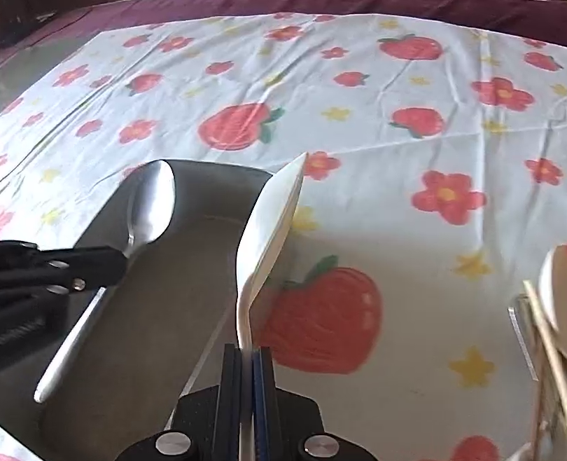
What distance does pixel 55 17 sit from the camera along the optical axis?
1.44 metres

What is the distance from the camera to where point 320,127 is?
389 millimetres

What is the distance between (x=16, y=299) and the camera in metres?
0.12

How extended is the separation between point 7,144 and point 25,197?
0.17 meters

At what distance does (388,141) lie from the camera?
0.36m

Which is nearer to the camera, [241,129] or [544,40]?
[241,129]

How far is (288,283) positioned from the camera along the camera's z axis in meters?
0.28

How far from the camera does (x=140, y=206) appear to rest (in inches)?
11.50

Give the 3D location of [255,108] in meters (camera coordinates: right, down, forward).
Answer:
(-0.027, -0.125, 0.429)

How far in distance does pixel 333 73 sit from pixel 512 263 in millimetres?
293

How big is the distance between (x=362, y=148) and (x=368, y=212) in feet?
0.25

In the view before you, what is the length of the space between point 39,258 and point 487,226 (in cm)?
27.9

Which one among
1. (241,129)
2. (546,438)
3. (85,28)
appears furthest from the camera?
(85,28)

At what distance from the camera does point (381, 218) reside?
0.994 ft

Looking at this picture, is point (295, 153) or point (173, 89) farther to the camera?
point (173, 89)

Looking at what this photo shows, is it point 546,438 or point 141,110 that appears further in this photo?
point 141,110

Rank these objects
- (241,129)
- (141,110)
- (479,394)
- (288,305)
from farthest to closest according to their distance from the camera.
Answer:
(141,110)
(241,129)
(288,305)
(479,394)

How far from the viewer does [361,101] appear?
410 mm

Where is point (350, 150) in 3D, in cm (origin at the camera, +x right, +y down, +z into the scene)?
(5.7, -6.8, 36.0)

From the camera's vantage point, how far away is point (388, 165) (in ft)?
1.12

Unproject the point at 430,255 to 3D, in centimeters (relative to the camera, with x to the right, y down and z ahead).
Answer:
(9.8, 1.6, 27.5)

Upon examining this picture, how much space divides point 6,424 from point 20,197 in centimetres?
28.6

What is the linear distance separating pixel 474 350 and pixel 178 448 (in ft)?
0.66
